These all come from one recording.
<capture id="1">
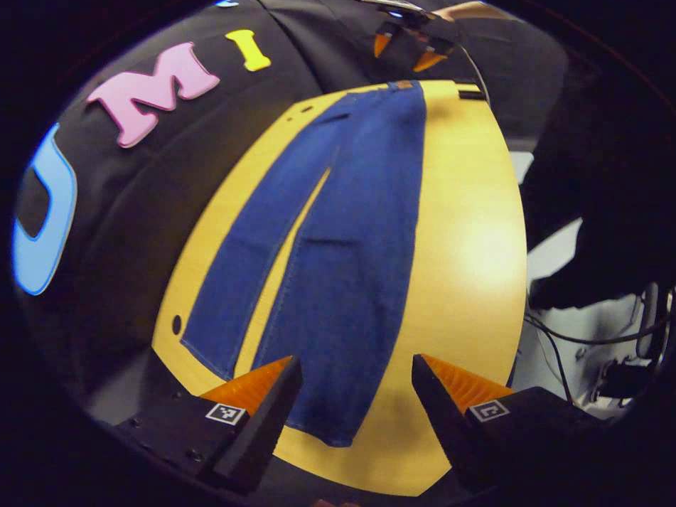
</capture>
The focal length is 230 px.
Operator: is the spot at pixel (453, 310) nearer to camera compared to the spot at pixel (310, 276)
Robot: yes
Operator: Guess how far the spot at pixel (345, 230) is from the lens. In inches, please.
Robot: 11.7
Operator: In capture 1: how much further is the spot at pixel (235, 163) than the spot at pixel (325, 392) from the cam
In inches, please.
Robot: 15.1
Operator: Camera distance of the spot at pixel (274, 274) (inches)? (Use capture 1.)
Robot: 12.3
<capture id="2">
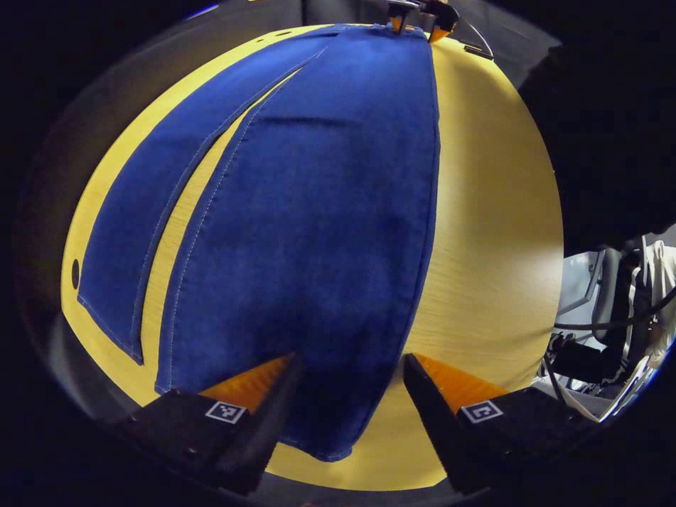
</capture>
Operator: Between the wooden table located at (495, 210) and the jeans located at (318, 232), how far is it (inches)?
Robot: 5.6
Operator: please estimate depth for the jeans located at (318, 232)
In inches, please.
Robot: 5.9
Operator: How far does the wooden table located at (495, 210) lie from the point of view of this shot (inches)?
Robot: 5.9
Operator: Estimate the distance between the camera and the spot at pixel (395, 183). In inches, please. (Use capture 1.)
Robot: 12.2
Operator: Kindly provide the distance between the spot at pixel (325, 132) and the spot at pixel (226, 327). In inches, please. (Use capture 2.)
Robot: 7.4
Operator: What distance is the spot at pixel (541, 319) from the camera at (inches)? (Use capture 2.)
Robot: 4.9
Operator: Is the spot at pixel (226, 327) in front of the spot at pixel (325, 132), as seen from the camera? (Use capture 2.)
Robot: yes
